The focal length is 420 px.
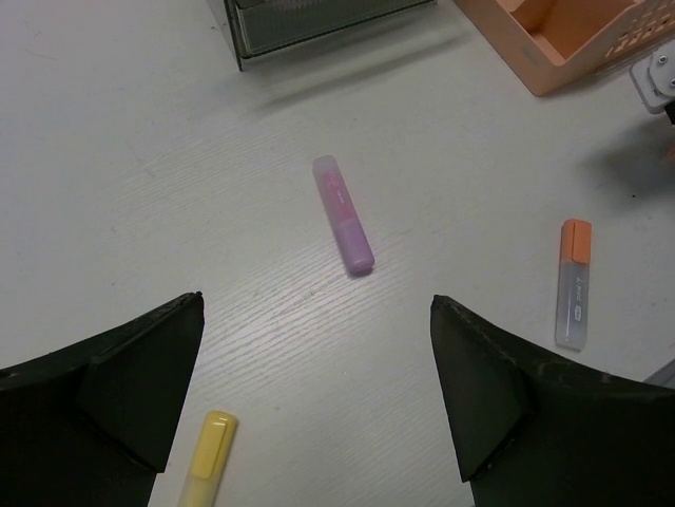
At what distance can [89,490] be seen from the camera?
83 millimetres

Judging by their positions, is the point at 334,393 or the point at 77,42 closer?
the point at 334,393

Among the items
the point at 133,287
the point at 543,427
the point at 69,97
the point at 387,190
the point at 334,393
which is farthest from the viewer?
the point at 69,97

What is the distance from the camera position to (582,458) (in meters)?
0.06

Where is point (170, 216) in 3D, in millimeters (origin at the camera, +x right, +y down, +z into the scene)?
(-146, -38, 379)

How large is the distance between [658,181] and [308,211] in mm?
348

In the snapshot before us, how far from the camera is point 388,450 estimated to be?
31.5 centimetres

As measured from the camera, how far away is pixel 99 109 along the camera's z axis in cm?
42.0

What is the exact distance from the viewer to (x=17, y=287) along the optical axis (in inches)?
13.87

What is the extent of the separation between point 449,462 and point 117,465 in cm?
28.3

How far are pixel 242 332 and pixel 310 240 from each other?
0.328ft

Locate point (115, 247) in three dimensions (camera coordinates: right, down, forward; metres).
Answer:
(-0.191, -0.009, 0.367)

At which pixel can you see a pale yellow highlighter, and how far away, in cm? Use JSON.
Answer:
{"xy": [208, 456], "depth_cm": 29.7}

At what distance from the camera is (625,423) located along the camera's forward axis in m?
0.05

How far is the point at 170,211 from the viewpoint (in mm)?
381

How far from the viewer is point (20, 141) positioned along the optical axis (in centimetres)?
40.4

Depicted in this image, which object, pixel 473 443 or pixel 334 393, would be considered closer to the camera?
pixel 473 443

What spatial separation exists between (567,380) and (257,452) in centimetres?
28.8
